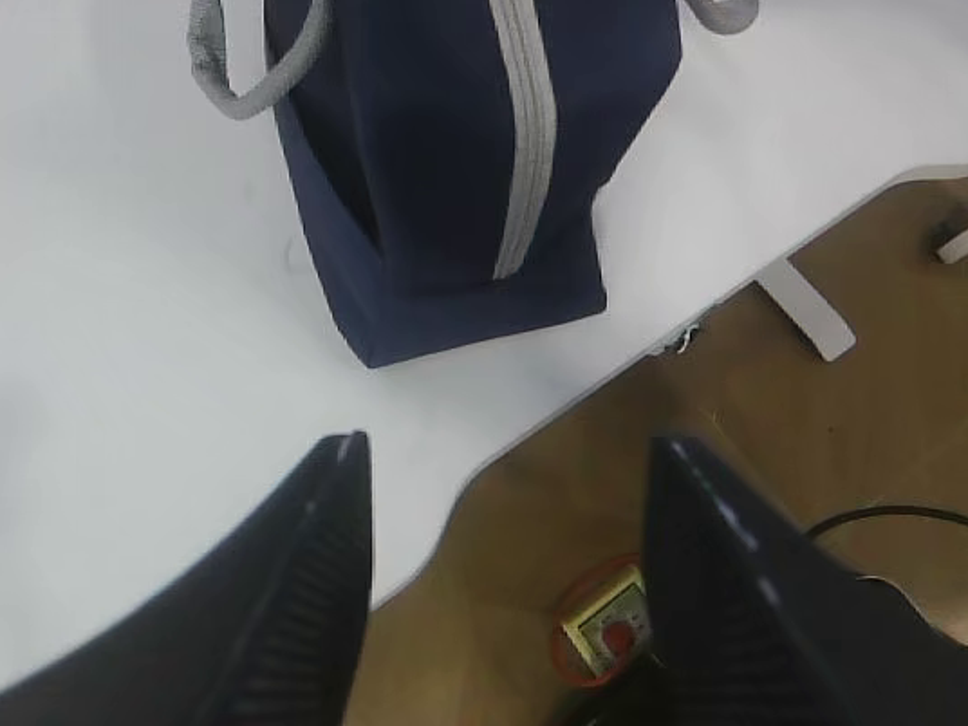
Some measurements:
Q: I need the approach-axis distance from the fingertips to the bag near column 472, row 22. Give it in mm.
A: ~194mm
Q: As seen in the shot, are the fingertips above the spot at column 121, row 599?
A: Yes
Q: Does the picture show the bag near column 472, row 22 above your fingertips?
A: Yes
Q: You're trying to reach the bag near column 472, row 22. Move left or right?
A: Left
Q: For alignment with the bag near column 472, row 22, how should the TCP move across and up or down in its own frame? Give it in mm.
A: 11mm to the left, 46mm up
